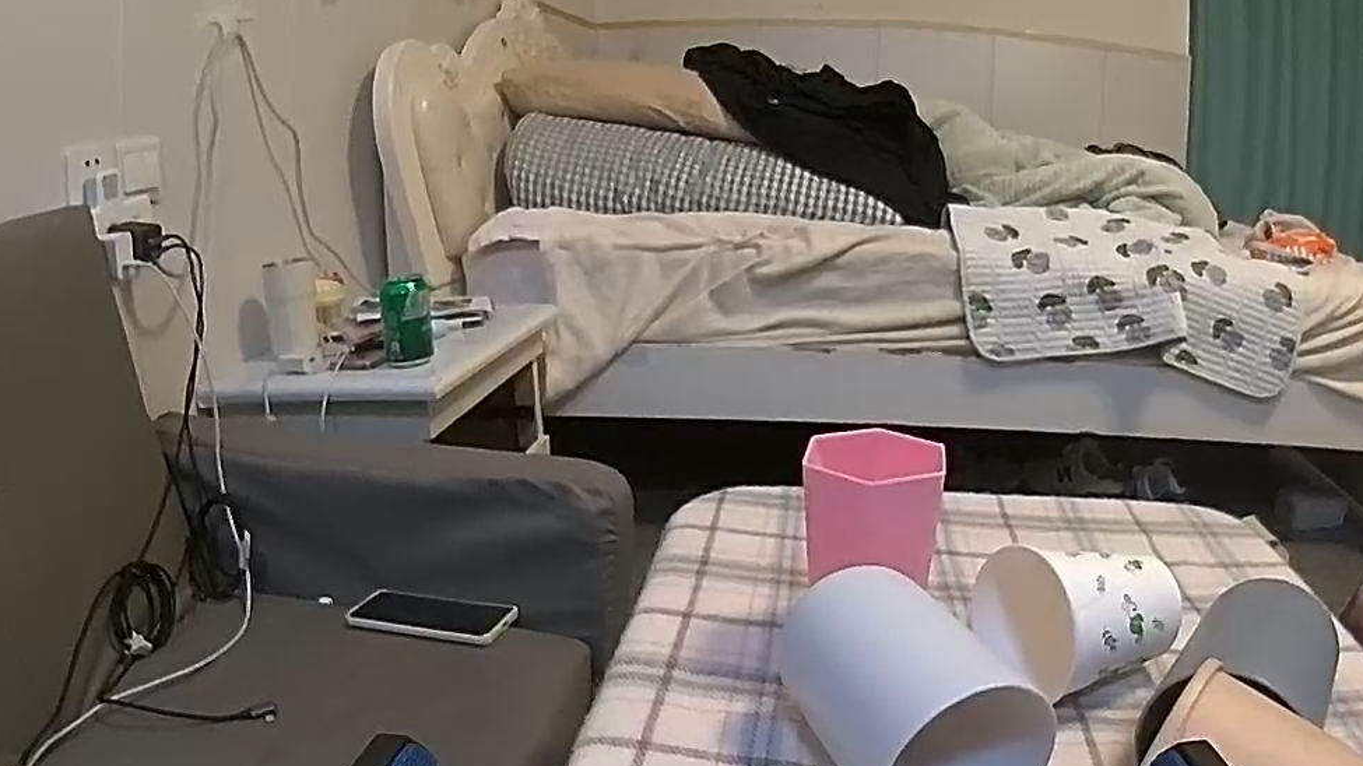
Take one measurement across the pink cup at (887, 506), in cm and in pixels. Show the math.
True size ~ 5.8 cm
Edges: (805, 502), (938, 509)
Size in pixels = sqrt((938 - 805)**2 + (509 - 502)**2) = 133 px
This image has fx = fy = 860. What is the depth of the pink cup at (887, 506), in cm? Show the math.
Depth = focal length * true size / size in pixels = 860 * 5.8 / 133 = 37.5 cm
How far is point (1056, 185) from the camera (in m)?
1.741
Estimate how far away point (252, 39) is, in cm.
95.6
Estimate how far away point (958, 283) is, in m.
1.433
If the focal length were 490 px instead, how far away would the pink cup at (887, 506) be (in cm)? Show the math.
Depth = focal length * true size / size in pixels = 490 * 5.8 / 133 = 21.4 cm
